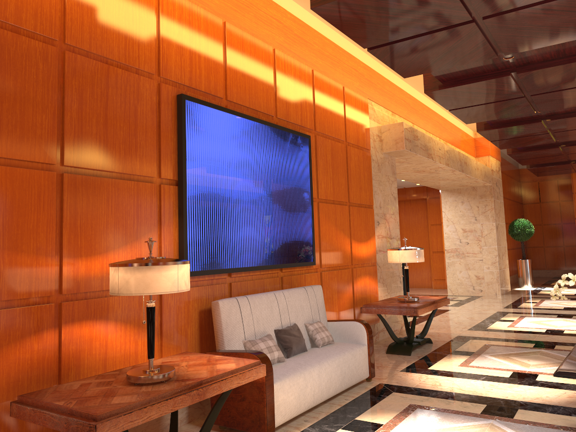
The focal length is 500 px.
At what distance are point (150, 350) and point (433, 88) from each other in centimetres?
504

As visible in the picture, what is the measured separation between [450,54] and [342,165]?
6.17 ft

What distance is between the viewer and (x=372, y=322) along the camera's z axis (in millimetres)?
6694

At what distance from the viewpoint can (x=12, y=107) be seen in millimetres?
2892

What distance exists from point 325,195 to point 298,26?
1995 mm

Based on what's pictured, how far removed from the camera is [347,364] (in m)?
4.45

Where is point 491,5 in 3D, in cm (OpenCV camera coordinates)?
(170, -159, 417)

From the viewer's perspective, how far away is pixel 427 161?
28.3 ft

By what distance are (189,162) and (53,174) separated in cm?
114

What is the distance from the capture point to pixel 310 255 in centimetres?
543

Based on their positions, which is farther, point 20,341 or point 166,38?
point 166,38

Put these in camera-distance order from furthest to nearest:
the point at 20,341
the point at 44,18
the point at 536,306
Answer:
the point at 536,306
the point at 44,18
the point at 20,341

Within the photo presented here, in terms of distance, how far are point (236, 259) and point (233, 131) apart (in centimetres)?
115

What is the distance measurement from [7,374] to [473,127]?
11840 millimetres

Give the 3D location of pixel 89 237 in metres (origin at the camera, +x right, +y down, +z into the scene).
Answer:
(-1.29, 0.27, 3.24)

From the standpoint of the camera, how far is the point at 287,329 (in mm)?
4368

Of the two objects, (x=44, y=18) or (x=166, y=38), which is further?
(x=166, y=38)

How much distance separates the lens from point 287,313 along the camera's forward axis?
4.53m

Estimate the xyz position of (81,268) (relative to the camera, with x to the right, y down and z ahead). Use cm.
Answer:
(-131, 46, 317)

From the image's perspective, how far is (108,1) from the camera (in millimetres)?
3527

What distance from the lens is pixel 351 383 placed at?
4491 mm

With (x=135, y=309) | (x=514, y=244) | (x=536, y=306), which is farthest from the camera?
(x=514, y=244)

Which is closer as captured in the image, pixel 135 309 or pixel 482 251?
pixel 135 309
